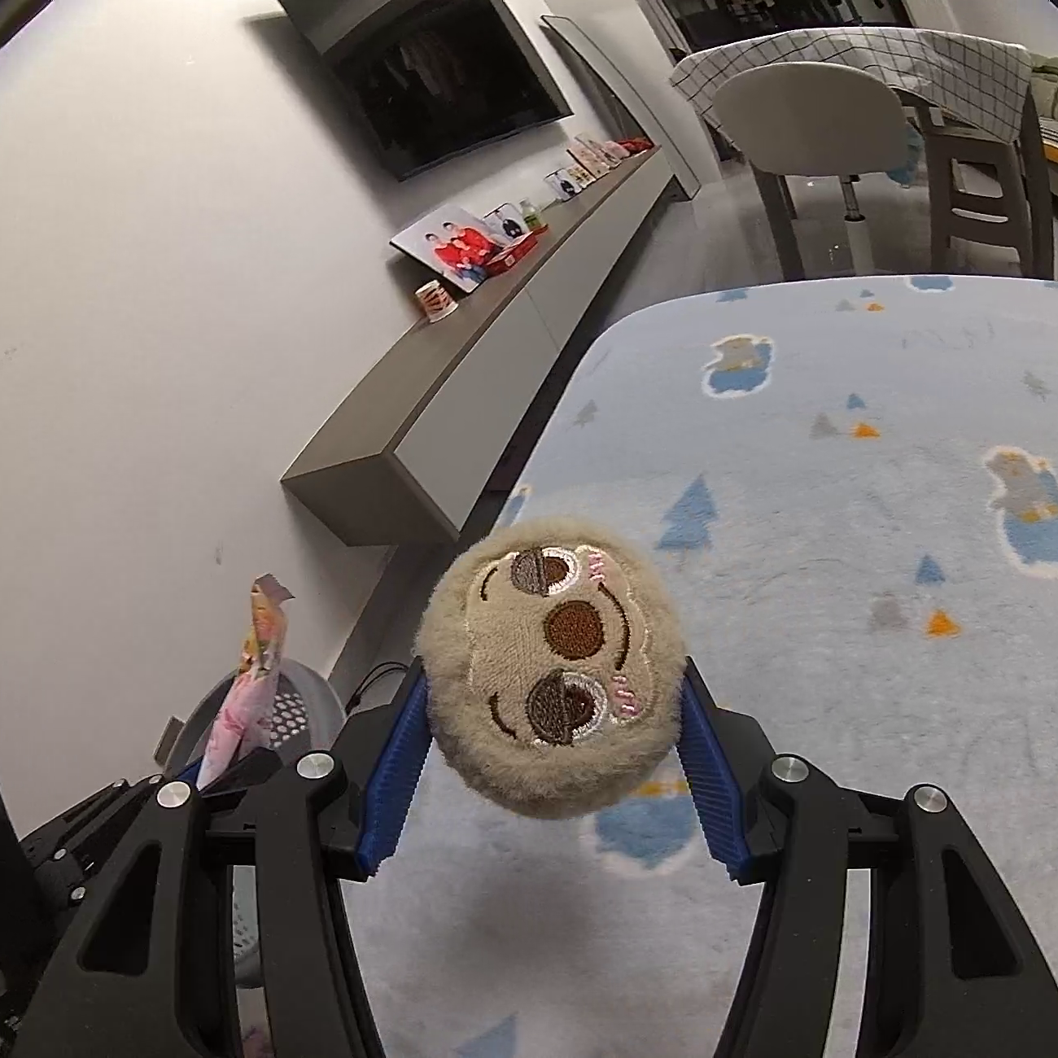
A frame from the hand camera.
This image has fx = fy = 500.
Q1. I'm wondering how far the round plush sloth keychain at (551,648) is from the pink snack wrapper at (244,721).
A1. approx. 14.4 cm

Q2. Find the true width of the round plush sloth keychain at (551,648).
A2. approx. 5.8 cm

